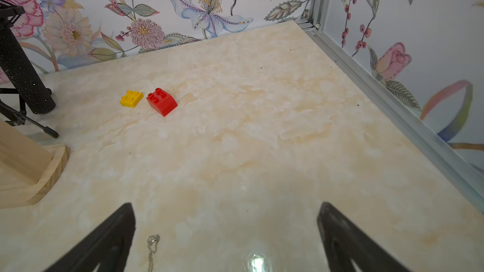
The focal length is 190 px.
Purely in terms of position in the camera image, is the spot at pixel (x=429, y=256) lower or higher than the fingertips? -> lower
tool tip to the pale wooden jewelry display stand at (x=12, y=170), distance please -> approx 317 millimetres
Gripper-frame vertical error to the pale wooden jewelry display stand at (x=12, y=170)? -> 88 millimetres down
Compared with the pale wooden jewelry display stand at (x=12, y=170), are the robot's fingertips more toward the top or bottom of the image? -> bottom
